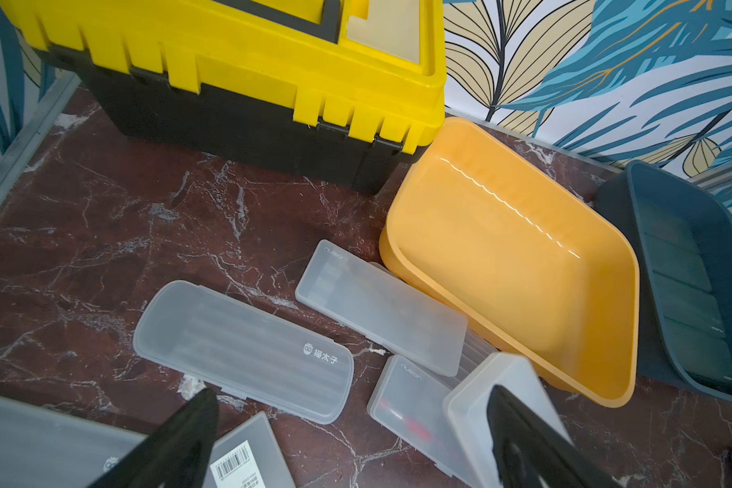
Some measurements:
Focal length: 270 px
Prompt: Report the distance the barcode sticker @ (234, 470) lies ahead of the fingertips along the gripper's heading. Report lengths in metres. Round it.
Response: Approx. 0.07 metres

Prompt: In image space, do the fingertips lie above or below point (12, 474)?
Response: Above

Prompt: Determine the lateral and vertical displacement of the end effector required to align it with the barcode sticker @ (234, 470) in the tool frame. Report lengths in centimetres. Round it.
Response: Left: 10 centimetres and down: 19 centimetres

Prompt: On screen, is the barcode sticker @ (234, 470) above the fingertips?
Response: No

